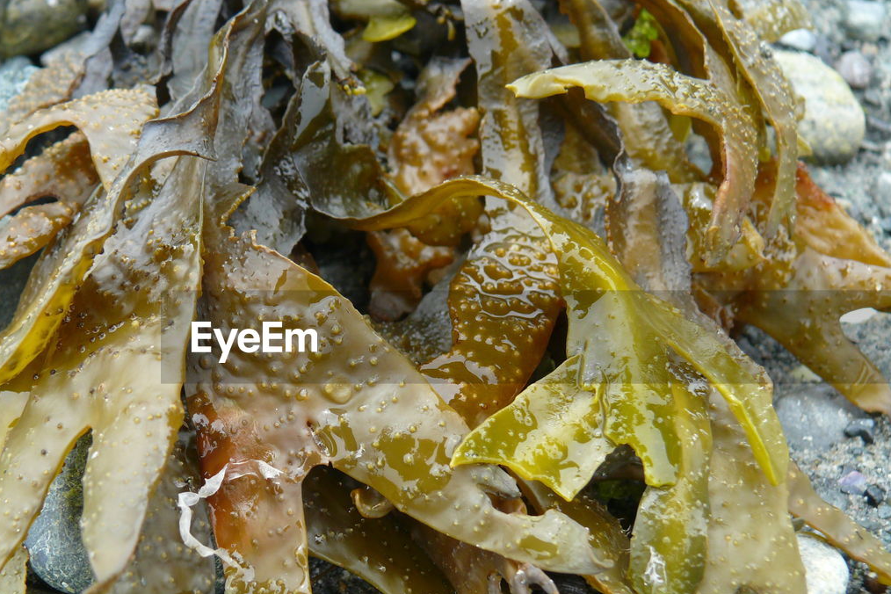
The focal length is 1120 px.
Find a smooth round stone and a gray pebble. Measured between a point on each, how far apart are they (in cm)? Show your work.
Smooth round stone: pixel (824, 107), depth ≈ 40.0 cm
Gray pebble: pixel (63, 530), depth ≈ 29.0 cm
Difference across the image ≈ 27.8 cm
Depth difference = 40.0 − 29.0 = 11.0 cm
Straight-line distance = √(difference across the image² + depth difference²) = √(27.8² + 11.0²) = 29.9 cm
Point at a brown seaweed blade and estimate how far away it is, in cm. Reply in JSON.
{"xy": [365, 409], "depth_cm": 26.8}
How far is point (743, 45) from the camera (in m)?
0.32
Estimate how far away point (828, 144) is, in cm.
39.9
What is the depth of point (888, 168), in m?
0.41
